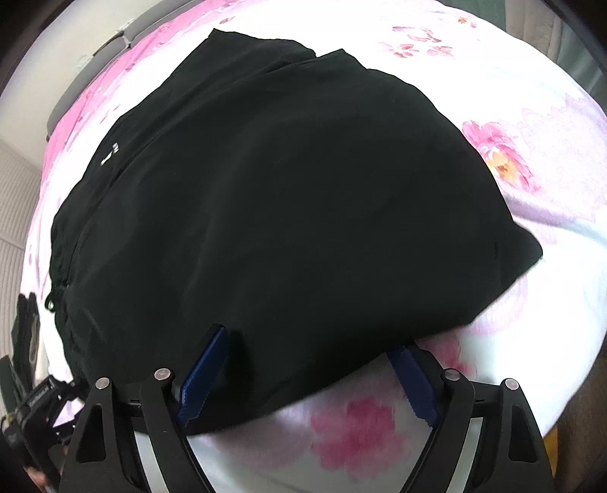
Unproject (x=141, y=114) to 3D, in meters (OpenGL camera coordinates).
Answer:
(-0.247, 0.223, -0.240)

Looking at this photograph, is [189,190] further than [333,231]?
Yes

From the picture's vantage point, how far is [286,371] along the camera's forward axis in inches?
3.97

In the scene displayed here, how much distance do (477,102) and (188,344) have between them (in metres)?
0.299

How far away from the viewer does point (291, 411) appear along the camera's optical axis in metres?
0.096

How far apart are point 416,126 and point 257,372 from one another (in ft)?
0.569

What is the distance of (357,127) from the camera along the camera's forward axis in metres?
0.134

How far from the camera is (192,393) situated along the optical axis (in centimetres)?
6.4

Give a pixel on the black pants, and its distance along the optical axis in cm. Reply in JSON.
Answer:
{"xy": [280, 212], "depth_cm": 13.0}

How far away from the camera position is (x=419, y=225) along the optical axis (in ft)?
0.351

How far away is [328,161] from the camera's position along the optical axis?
0.436ft

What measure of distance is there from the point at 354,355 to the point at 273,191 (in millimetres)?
101

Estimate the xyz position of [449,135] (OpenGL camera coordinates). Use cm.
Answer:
(9.6, 8.3, -11.8)

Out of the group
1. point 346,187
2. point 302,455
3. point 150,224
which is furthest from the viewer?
point 150,224

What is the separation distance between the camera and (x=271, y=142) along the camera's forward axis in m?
0.145

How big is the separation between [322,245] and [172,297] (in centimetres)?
10.2

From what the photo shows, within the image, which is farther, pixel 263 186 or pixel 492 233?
pixel 263 186

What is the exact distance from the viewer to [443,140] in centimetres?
11.7

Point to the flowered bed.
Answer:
[531, 159]
